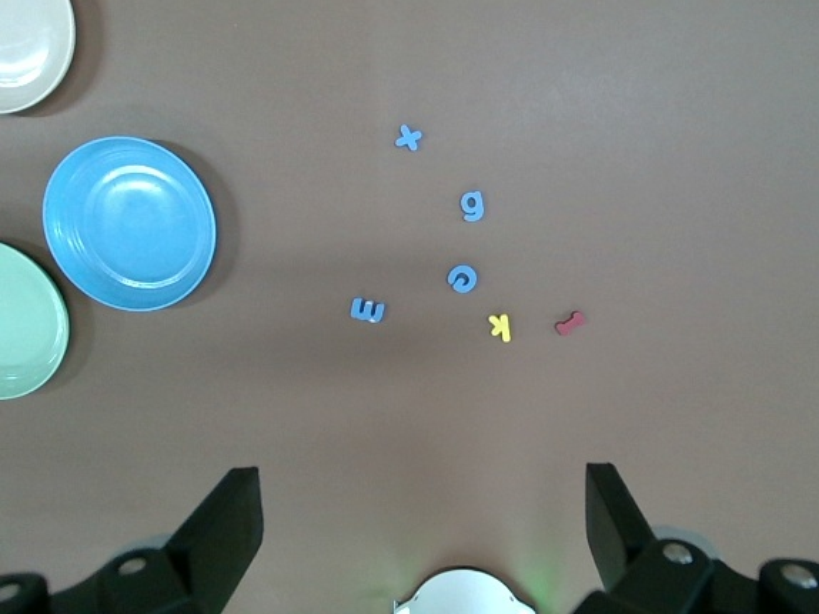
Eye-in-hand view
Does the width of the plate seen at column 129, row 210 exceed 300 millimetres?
No.
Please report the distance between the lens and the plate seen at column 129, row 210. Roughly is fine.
63 centimetres.
